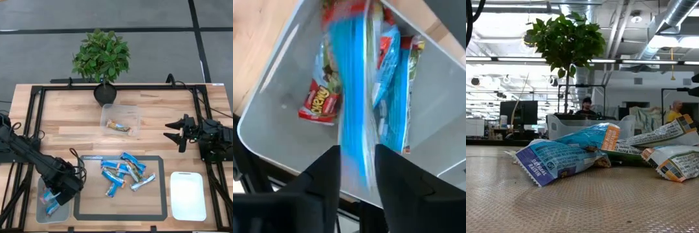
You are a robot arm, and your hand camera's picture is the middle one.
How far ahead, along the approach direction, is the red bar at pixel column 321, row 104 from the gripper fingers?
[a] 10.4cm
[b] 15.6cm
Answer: [a]
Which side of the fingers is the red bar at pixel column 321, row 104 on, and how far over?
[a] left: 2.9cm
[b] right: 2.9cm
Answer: [a]
